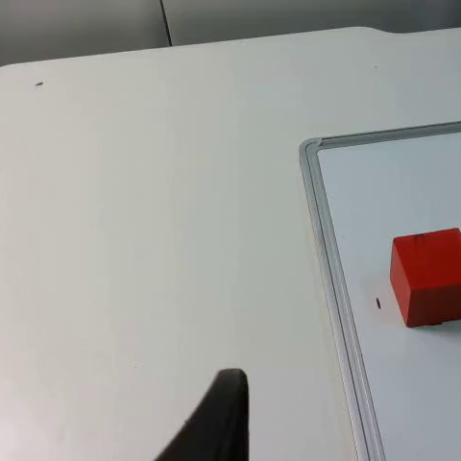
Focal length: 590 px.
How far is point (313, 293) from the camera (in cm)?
48.0
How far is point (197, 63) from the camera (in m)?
0.719
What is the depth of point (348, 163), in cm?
57.9
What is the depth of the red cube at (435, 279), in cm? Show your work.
True size ≈ 6.9 cm
Edges: (428, 232), (442, 323)
Size in pixels = √((442 − 428)² + (323 − 232)²) = 92 px
Distance = focal length × true size / size in pixels = 590 × 6.9 / 92 = 44.2 cm
